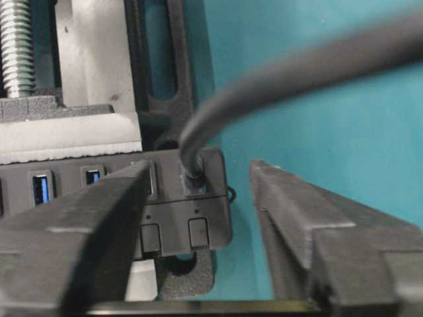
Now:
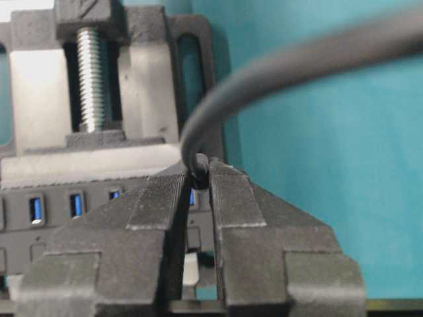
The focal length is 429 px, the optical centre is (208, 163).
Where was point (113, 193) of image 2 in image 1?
[39, 179]
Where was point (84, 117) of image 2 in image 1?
[6, 79]
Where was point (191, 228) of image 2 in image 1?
[147, 225]
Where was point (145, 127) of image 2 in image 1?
[91, 93]
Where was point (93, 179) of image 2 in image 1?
[12, 160]
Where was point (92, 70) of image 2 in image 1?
[17, 17]
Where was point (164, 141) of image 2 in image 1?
[112, 110]
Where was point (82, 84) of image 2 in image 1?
[4, 35]
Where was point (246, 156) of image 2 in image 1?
[224, 134]
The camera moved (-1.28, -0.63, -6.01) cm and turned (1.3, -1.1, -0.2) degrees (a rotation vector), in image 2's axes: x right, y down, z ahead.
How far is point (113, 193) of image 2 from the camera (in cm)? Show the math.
Same point in image 1: (39, 179)
Lens distortion: small
Corrected for the turn = (39, 179) rotated by (-1.3, 1.1, 0.2) degrees = (48, 188)
Disparity in x = 48 - 113 = -65 px
Pixels from centre = 48 - 208 = -160 px
Depth = (focal length * move right - pixels from centre * move ahead) / disparity = (429 * (-1.28) - (-160) * (-6.01)) / (-65) = (-549.12 - 961.6) / (-65) = -1510.72 / (-65) = 23.2 cm
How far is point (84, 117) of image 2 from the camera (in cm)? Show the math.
Same point in image 1: (6, 79)
Lens distortion: small
Corrected for the turn = (6, 79) rotated by (-1.3, 1.1, 0.2) degrees = (17, 89)
Disparity in x = 17 - 84 = -67 px
Pixels from centre = 17 - 208 = -191 px
Depth = (focal length * move right - pixels from centre * move ahead) / disparity = (429 * (-1.28) - (-191) * (-6.01)) / (-67) = (-549.12 - 1147.91) / (-67) = -1697.03 / (-67) = 25.3 cm
